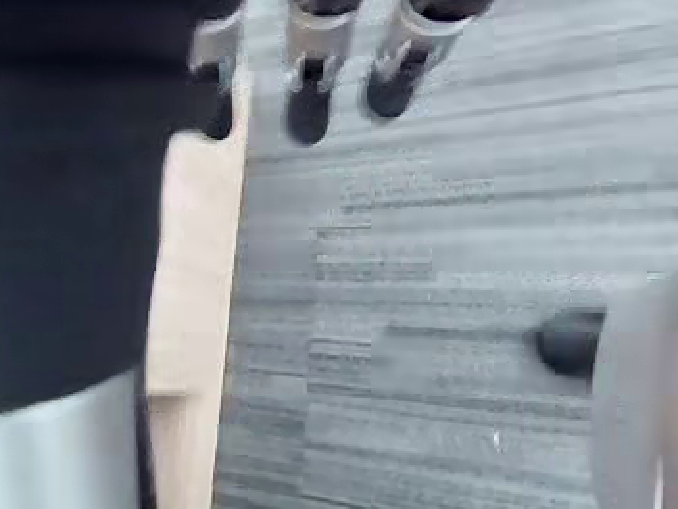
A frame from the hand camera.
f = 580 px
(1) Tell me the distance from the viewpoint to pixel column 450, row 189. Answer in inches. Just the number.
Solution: 26.1
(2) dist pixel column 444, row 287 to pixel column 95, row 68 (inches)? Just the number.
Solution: 24.0
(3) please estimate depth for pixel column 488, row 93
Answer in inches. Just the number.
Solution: 26.3
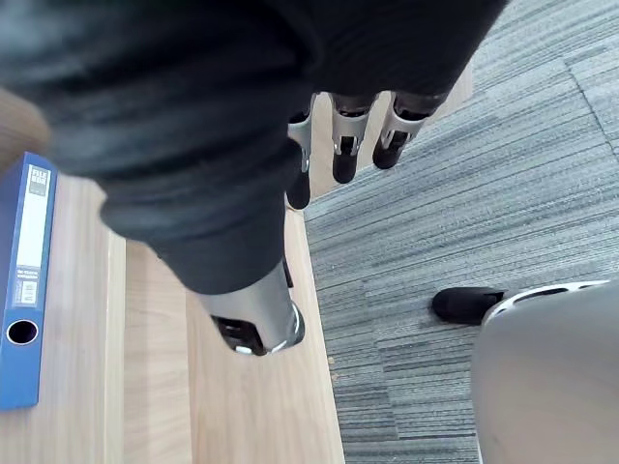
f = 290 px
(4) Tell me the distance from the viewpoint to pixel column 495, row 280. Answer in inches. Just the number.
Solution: 20.8
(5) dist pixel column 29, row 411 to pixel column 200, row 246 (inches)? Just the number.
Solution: 15.6
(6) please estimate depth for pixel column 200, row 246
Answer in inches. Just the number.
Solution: 2.7
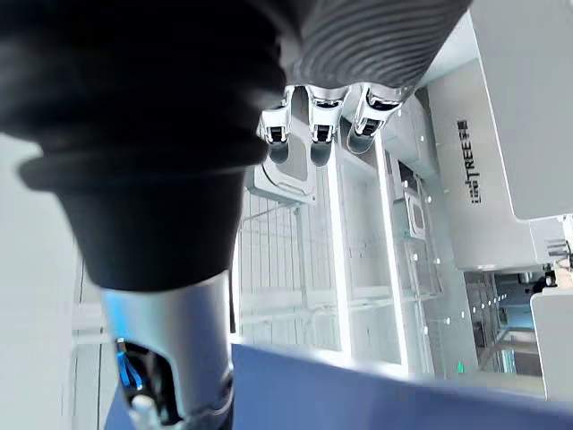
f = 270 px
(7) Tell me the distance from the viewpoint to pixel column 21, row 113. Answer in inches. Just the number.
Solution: 1.7
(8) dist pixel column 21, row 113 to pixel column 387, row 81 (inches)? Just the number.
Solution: 3.9
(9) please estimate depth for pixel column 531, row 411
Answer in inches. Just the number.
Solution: 4.0
